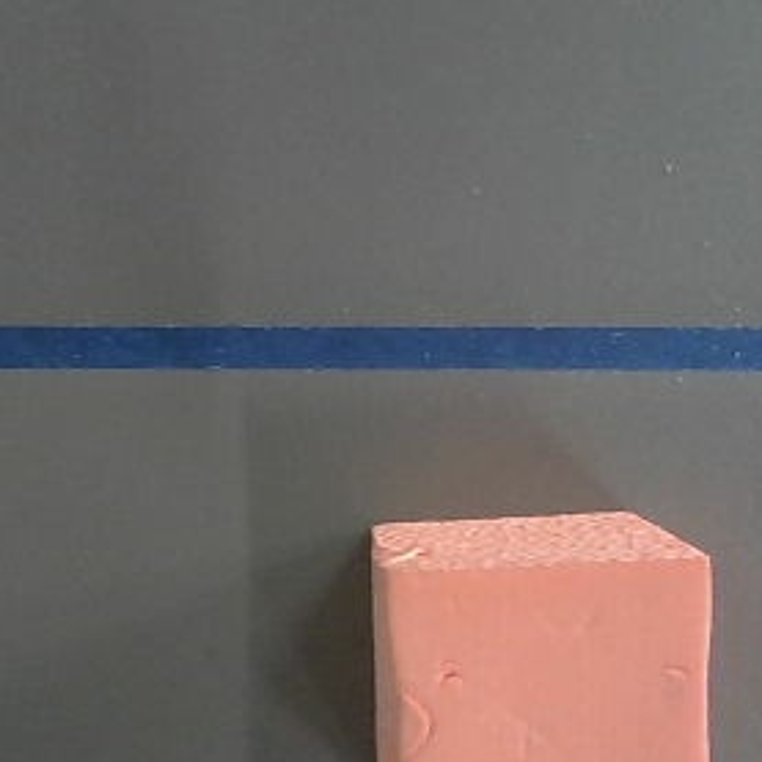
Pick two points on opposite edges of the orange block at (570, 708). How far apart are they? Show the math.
Actual size ~ 5.9 cm
Opposite edges: (377, 717), (706, 702)
Size in pixels = sqrt((706 - 377)**2 + (717 - 702)**2) = 329 px
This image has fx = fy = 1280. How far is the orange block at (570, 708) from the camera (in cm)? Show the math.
Distance from the camera = focal length * actual size / size in pixels = 1280 * 5.9 / 329 = 23.0 cm
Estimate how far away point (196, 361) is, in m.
0.29
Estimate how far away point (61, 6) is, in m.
0.29
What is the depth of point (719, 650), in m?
0.29
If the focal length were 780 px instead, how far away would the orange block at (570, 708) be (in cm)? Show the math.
Distance from the camera = focal length * actual size / size in pixels = 780 * 5.9 / 329 = 14.0 cm
